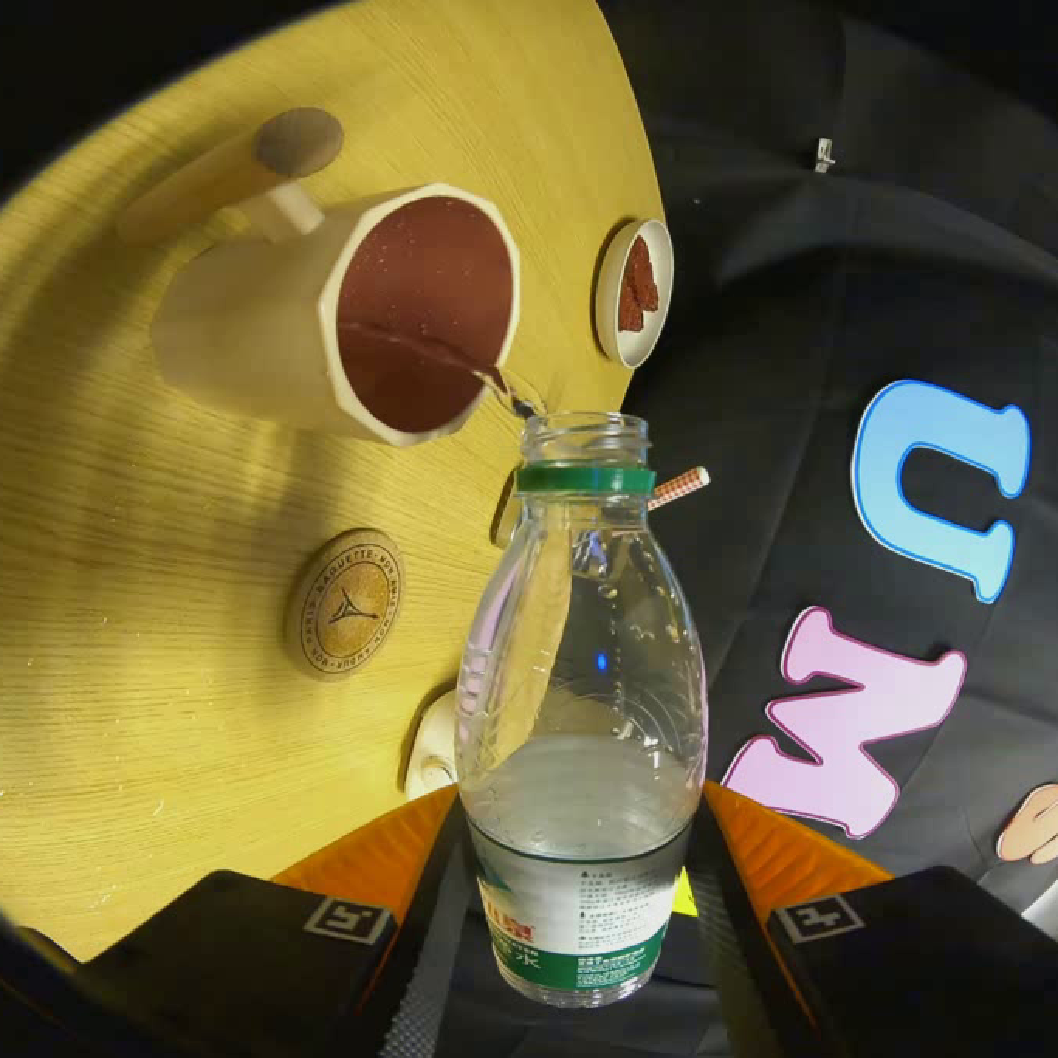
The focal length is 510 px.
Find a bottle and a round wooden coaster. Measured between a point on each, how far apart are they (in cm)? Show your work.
Bottle: at (583, 725), depth ≈ 10.0 cm
Round wooden coaster: at (335, 625), depth ≈ 24.4 cm
Gap in the image plane ≈ 13.3 cm
Depth gap = 24.4 - 10.0 = 14.4 cm
Total distance = √(gap in the image plane² + depth gap²) = √(13.3² + 14.4²) = 19.6 cm
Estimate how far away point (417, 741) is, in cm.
34.0
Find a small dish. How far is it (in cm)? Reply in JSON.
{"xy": [645, 335], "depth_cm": 58.9}
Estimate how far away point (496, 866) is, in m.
0.106
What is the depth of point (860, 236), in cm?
62.9
